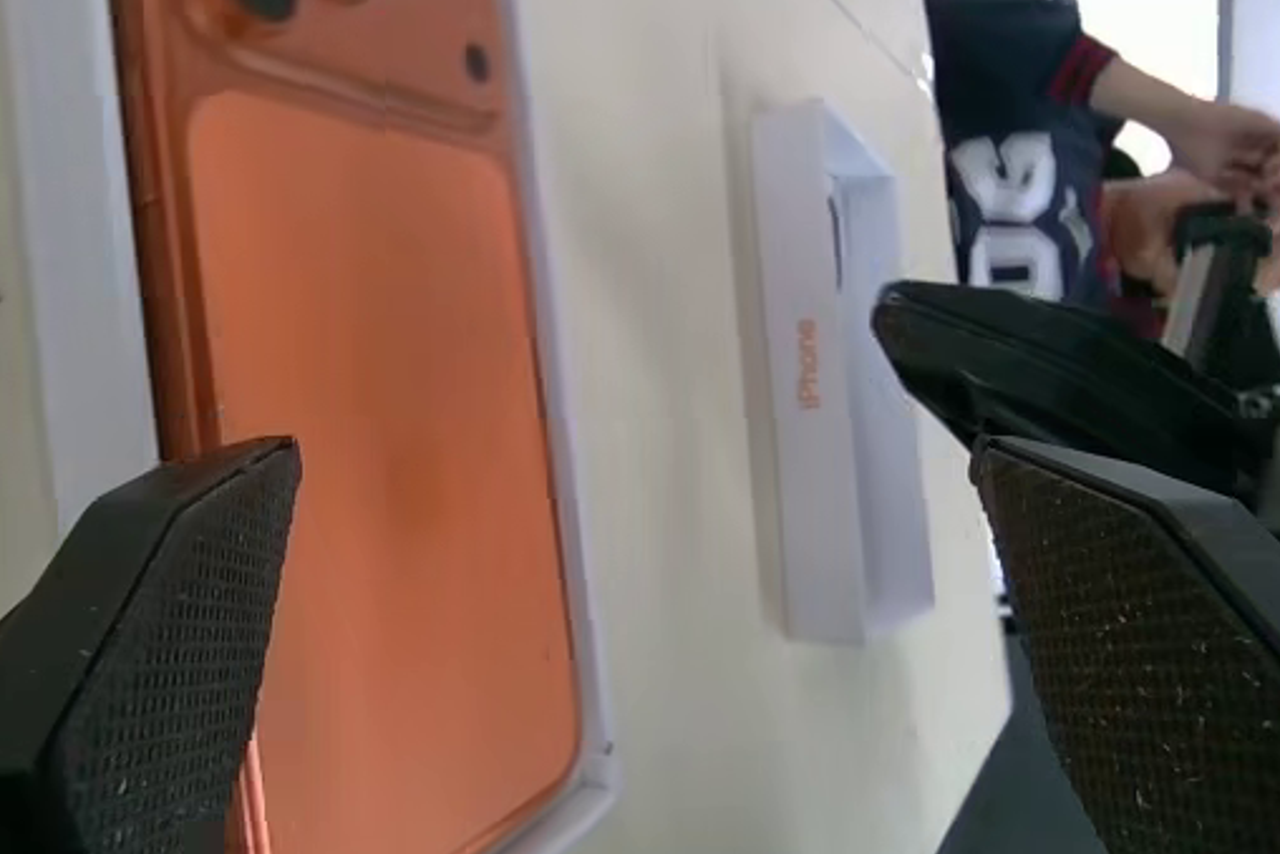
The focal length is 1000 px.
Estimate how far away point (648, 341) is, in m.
0.28
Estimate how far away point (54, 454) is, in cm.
12.0
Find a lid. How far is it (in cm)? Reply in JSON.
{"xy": [840, 381], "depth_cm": 35.1}
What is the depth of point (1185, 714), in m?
0.07
